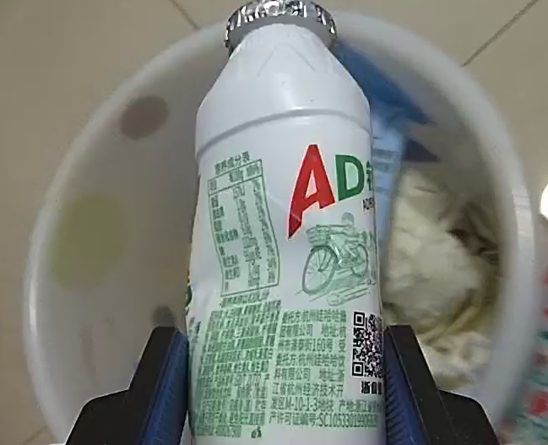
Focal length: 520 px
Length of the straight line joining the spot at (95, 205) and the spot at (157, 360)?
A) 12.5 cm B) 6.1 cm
A)
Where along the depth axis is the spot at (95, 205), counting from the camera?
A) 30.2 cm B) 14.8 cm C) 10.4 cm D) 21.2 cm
D)
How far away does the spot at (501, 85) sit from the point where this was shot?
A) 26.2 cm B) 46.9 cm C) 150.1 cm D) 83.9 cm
B)
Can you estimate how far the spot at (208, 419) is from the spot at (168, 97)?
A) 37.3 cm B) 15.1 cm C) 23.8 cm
B)
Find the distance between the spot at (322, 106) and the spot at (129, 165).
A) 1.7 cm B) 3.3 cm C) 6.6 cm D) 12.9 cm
D)
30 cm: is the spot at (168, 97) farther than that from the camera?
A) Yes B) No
B)
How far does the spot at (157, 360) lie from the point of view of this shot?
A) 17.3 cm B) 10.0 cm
B)
